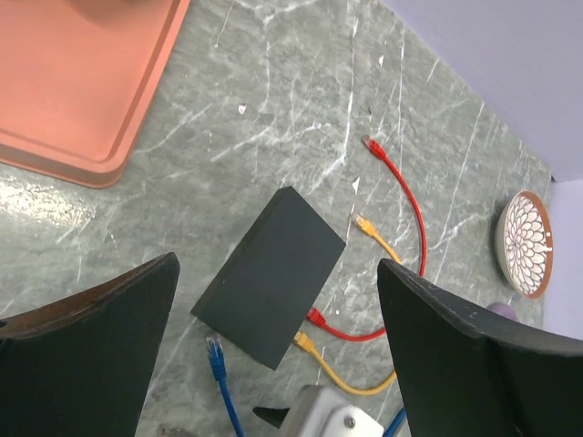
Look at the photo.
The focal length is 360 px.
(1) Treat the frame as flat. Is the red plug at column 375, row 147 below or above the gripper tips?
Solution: above
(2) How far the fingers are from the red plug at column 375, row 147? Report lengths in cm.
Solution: 36.8
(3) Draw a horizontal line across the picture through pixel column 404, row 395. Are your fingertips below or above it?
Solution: above
